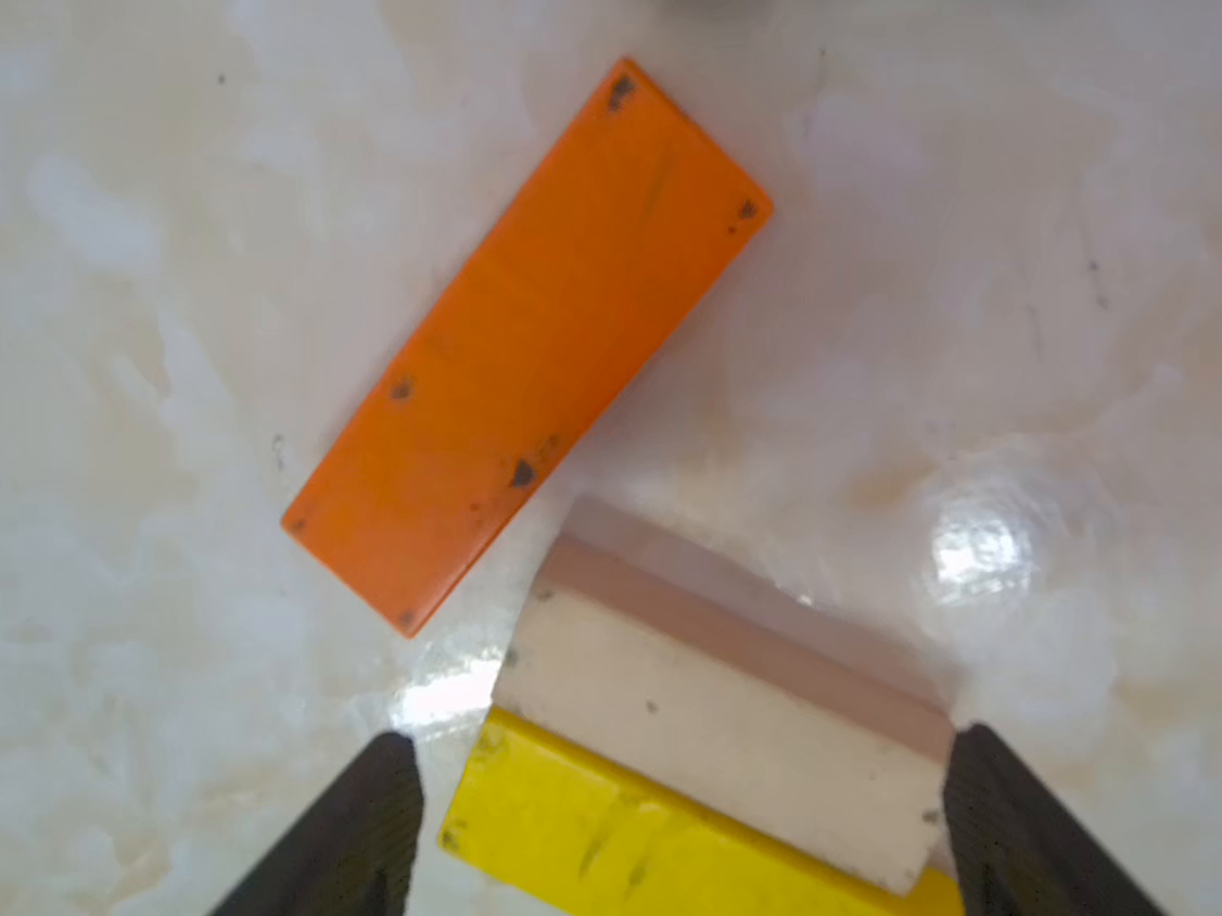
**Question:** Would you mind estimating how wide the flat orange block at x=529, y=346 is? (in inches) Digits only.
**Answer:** 1.1

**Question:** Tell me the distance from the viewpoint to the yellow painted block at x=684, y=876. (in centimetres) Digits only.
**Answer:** 12.1

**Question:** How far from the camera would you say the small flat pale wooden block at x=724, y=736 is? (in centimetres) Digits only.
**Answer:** 11.7

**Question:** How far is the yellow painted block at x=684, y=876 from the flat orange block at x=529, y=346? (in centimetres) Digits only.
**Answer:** 8.6

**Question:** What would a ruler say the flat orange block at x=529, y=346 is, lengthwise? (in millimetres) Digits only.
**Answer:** 88

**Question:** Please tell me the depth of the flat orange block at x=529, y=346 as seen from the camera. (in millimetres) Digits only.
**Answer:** 109

